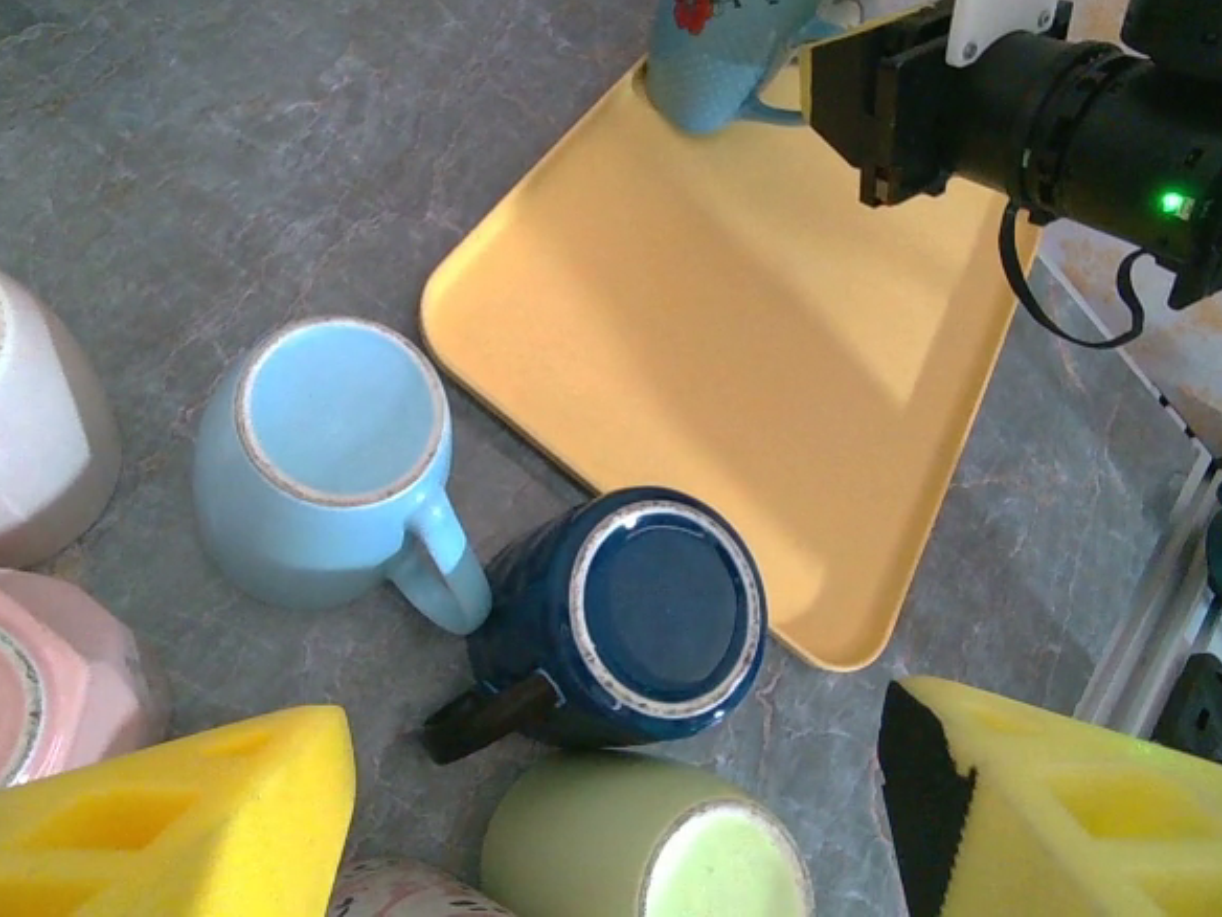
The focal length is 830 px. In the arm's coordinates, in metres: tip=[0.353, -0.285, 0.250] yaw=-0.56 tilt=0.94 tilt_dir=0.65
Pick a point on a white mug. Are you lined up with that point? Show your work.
White mug: pixel (30, 426)
Where the gripper would land if lowered vertically: (330, 754)
Offset right in the picture ≈ -0.096 m
Offset up in the picture ≈ 0.078 m
Picture right, in the arm's axes = (cos(yaw), sin(yaw)) = (cos(-0.56), sin(-0.56)) = (0.847, -0.531)
Picture up, in the arm's axes = (-sin(yaw), cos(yaw)) = (0.531, 0.847)
Move = offset right * picture right + offset up * picture up = -0.096 * (0.847, -0.531) + 0.078 * (0.531, 0.847) = (-0.040, 0.117) m
Target = tip + move = (0.353, -0.285) + (-0.040, 0.117) = (0.313, -0.168) m
Distance to move = sqrt((-0.040)^2 + 0.117^2) = 0.124 m
Lined up (within 0.02 m)? 0.124 >= 0.02, so no
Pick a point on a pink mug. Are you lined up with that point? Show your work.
Pink mug: pixel (53, 691)
Where the gripper would land if lowered vertically: (330, 754)
Offset right in the picture ≈ -0.072 m
Offset up in the picture ≈ 0.010 m
Picture right, in the arm's axes = (cos(yaw), sin(yaw)) = (cos(-0.56), sin(-0.56)) = (0.847, -0.531)
Picture up, in the arm's axes = (-sin(yaw), cos(yaw)) = (0.531, 0.847)
Move = offset right * picture right + offset up * picture up = -0.072 * (0.847, -0.531) + 0.010 * (0.531, 0.847) = (-0.056, 0.047) m
Target = tip + move = (0.353, -0.285) + (-0.056, 0.047) = (0.297, -0.238) m
Distance to move = sqrt((-0.056)^2 + 0.047^2) = 0.073 m
Lined up (within 0.02 m)? 0.073 >= 0.02, so no
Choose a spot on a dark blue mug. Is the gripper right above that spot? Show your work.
Dark blue mug: pixel (624, 633)
Where the gripper would land if lowered vertically: (330, 754)
Offset right in the picture ≈ 0.075 m
Offset up in the picture ≈ 0.035 m
Picture right, in the arm's axes = (cos(yaw), sin(yaw)) = (cos(-0.56), sin(-0.56)) = (0.847, -0.531)
Picture up, in the arm's axes = (-sin(yaw), cos(yaw)) = (0.531, 0.847)
Move = offset right * picture right + offset up * picture up = 0.075 * (0.847, -0.531) + 0.035 * (0.531, 0.847) = (0.082, -0.010) m
Target = tip + move = (0.353, -0.285) + (0.082, -0.010) = (0.435, -0.295) m
Distance to move = sqrt(0.082^2 + (-0.010)^2) = 0.083 m
Lined up (within 0.02 m)? 0.083 >= 0.02, so no
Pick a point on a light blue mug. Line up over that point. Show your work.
Light blue mug: pixel (323, 451)
Where the gripper would land if lowered vertically: (330, 754)
Offset right in the picture ≈ -0.024 m
Offset up in the picture ≈ 0.074 m
Picture right, in the arm's axes = (cos(yaw), sin(yaw)) = (cos(-0.56), sin(-0.56)) = (0.847, -0.531)
Picture up, in the arm's axes = (-sin(yaw), cos(yaw)) = (0.531, 0.847)
Move = offset right * picture right + offset up * picture up = -0.024 * (0.847, -0.531) + 0.074 * (0.531, 0.847) = (0.019, 0.075) m
Target = tip + move = (0.353, -0.285) + (0.019, 0.075) = (0.372, -0.210) m
Distance to move = sqrt(0.019^2 + 0.075^2) = 0.077 m
Lined up before moving (within 0.02 m)? 0.077 >= 0.02, so no
